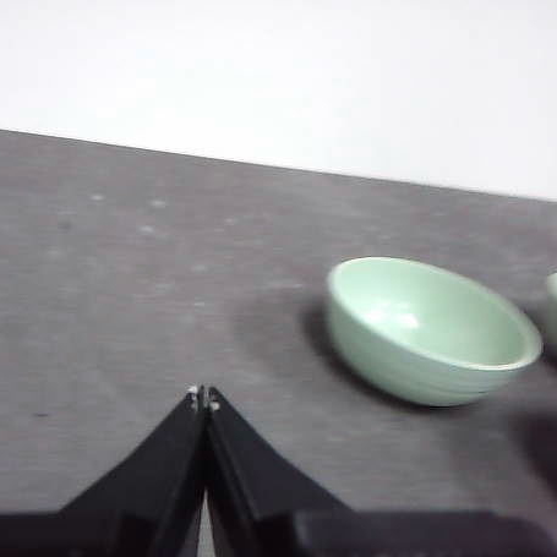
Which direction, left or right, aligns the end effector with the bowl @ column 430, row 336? Right
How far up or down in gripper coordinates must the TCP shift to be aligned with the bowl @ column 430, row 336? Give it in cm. Down by 10.8cm
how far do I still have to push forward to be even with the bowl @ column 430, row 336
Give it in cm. 27.6cm
